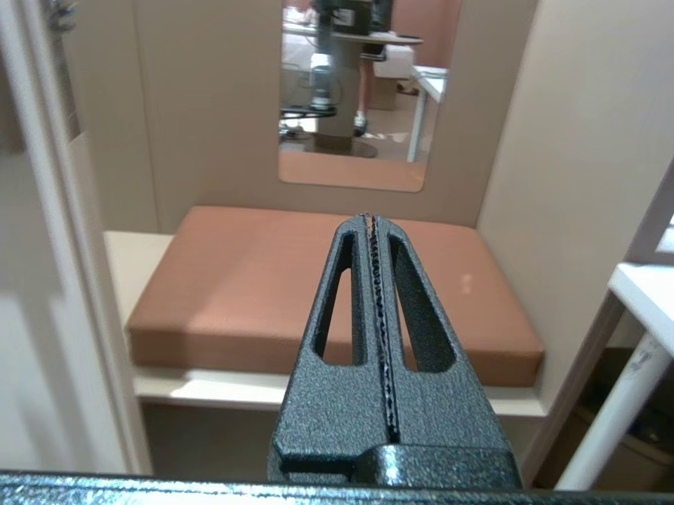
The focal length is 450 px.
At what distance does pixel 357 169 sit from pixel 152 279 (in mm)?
554

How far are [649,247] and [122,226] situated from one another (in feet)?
3.434

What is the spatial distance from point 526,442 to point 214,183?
817mm

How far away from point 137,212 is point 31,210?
0.673m

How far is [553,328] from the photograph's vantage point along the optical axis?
72.6 centimetres

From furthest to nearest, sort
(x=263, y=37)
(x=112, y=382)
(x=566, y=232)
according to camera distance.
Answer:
1. (x=263, y=37)
2. (x=566, y=232)
3. (x=112, y=382)

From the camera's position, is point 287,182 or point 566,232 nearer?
point 566,232

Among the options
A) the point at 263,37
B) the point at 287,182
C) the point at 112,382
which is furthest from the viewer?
the point at 287,182

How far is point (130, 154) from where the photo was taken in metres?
0.987

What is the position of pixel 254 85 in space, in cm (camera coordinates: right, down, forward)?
(-16.8, -33.9, 91.1)

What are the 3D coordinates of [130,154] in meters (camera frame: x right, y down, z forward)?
(-0.459, -0.217, 0.987)

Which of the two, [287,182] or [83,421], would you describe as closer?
[83,421]

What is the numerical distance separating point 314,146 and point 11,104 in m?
0.755

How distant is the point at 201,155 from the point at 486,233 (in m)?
0.657

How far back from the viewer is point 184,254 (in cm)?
85.4

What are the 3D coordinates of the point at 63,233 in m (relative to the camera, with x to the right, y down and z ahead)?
(-0.270, -0.018, 0.436)

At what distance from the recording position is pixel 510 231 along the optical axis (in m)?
0.905

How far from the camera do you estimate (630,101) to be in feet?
1.891

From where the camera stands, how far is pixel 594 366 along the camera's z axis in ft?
2.209

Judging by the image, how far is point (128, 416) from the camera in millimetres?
594

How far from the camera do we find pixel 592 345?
650 mm

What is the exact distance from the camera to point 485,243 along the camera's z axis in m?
1.024

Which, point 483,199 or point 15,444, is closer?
point 15,444
